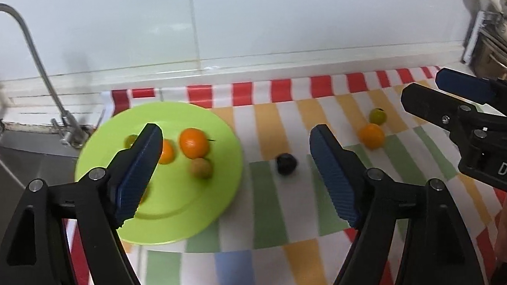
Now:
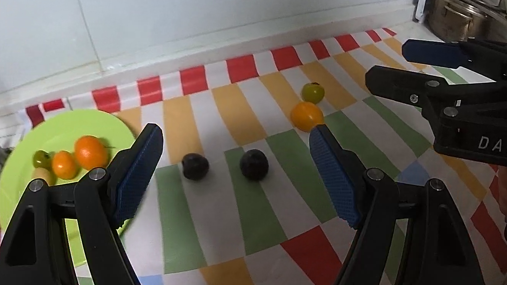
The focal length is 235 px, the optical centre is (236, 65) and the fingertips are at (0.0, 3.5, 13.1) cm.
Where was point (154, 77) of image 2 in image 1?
[247, 83]
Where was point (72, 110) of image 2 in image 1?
[162, 101]
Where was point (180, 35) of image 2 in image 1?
[276, 50]
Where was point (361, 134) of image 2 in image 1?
[409, 157]
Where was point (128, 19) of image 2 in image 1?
[235, 29]
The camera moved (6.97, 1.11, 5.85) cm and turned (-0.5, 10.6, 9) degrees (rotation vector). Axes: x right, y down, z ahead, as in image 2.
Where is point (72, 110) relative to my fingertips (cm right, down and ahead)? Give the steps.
Same point in image 1: (162, 101)
Lens distortion: too large to triangulate
Depth ~ 26.7 cm
Right of the camera ~ -23.0 cm
Down from the camera ~ 6.4 cm
From the fingertips = (right, down, depth) - fingertips = (-23.0, 6.4, 26.7) - (0.0, 3.5, 13.1) = (-23.0, 2.9, 13.6) cm
Would closing now pinch that exact spot? no
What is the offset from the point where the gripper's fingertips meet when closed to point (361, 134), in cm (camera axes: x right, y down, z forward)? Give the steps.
Same point in image 1: (409, 157)
Lens distortion: too large to triangulate
Depth ~ 24.0 cm
Right of the camera ~ 14.7 cm
Down from the camera ~ 8.1 cm
From the fingertips = (right, down, depth) - fingertips = (14.7, 8.1, 24.0) - (0.0, 3.5, 13.1) = (14.7, 4.6, 10.9) cm
Would closing now pinch that exact spot? no
